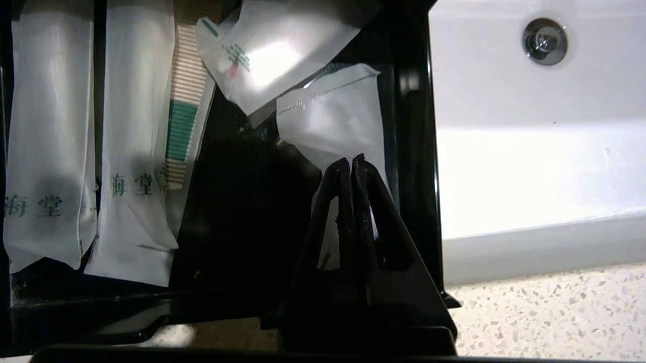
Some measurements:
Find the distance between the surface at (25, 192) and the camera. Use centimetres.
13.1

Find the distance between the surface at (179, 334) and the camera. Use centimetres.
17.1

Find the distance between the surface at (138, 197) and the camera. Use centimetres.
13.4

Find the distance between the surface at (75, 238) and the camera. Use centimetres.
14.4

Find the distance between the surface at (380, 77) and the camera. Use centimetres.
17.9

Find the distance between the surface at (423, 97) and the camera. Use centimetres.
15.6

